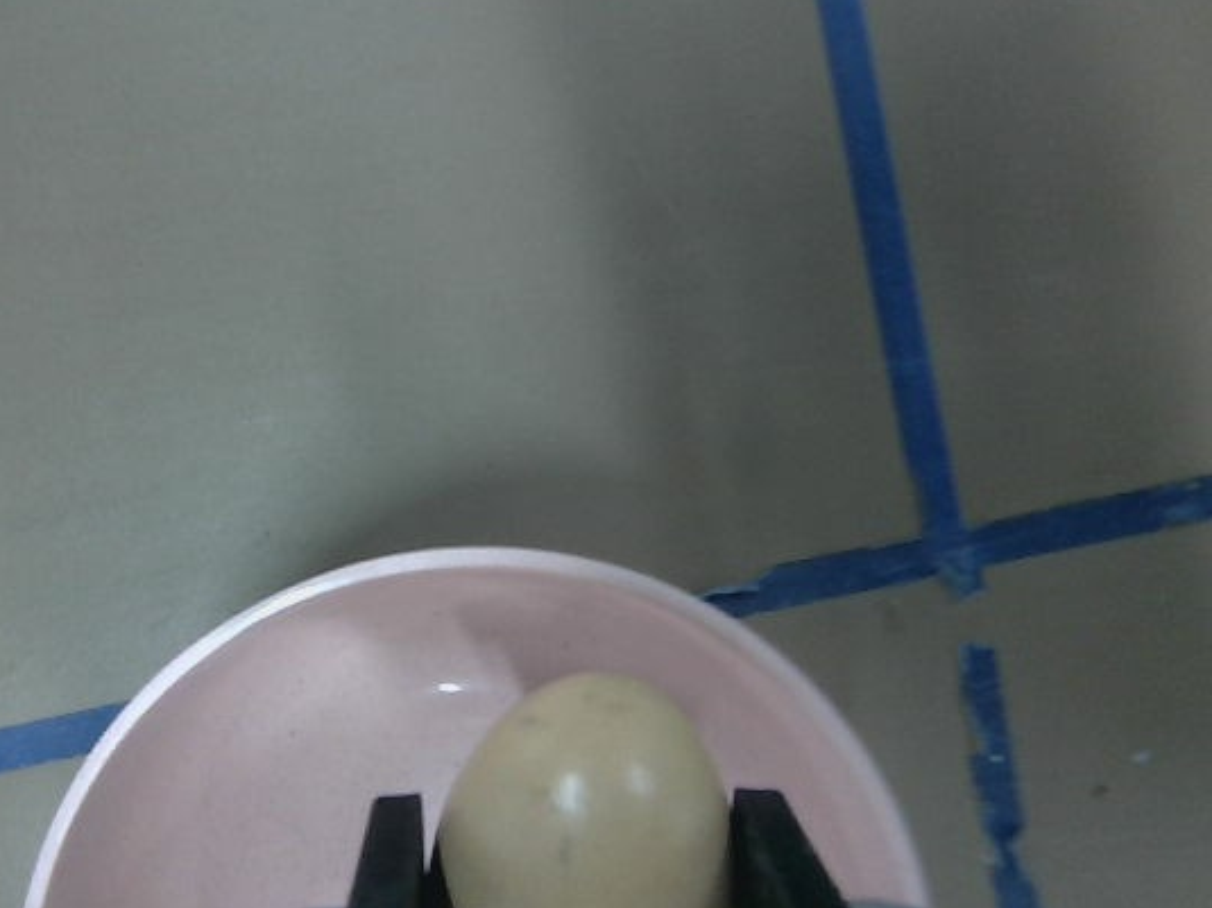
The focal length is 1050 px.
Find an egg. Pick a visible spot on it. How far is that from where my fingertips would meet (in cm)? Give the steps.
Where the fingertips would meet: pixel (574, 857), depth ≈ 16.0 cm
Egg: pixel (585, 816), depth ≈ 14.4 cm
Forward = object depth − fingertip depth = 14.4 − 16.0 = -1.6 cm
Right of the fingertips ≈ 0.0 cm
Down from the fingertips ≈ -1.2 cm
Distance = √(forward² + right² + down²) = √((-1.6)² + 0.0² + (-1.2)²) = 2.0 cm
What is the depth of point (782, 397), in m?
0.235
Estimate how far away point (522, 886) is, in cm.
14.2
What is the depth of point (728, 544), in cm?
23.6
